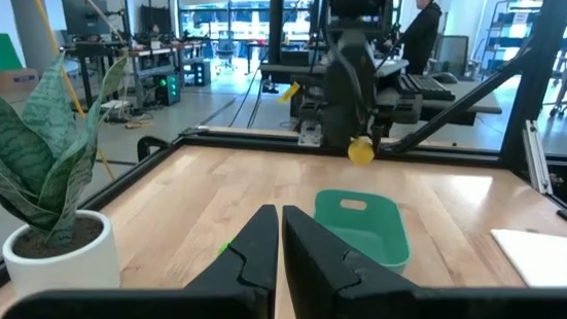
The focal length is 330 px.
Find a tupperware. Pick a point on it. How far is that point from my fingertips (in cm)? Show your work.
Where the fingertips would meet: pixel (282, 223), depth ≈ 11.0 cm
Tupperware: pixel (362, 228), depth ≈ 45.5 cm
Forward = object depth − fingertip depth = 45.5 − 11.0 = 34.5 cm
Right of the fingertips ≈ 14.2 cm
Down from the fingertips ≈ 6.9 cm
Distance = √(forward² + right² + down²) = √(34.5² + 14.2² + 6.9²) = 37.9 cm
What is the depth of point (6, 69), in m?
4.83
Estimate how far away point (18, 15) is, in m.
4.89
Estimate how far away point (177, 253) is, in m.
0.42
